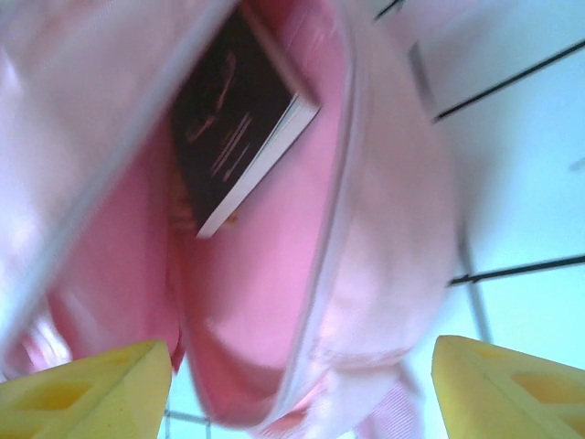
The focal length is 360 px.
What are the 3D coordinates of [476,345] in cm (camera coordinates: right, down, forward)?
(4.2, 2.8, 8.2)

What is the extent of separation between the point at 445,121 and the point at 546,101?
5.2 centimetres

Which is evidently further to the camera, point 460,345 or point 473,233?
point 473,233

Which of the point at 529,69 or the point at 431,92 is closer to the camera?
the point at 529,69

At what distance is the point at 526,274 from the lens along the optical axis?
0.180 meters

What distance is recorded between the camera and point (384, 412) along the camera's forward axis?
0.229 meters

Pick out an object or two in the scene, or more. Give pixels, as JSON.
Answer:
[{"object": "dark book", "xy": [233, 128]}]

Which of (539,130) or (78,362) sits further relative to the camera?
(539,130)

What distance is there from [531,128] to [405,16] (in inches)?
4.88

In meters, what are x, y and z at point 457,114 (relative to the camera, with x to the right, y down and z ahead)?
(0.099, -0.065, 0.215)

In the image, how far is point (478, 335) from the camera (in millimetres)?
194

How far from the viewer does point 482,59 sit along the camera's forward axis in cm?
20.8

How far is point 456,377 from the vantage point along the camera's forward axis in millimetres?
80

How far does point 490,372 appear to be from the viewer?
0.069m

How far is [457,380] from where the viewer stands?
0.261 feet

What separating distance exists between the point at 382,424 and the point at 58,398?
210mm

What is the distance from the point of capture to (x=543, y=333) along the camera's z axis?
172 mm
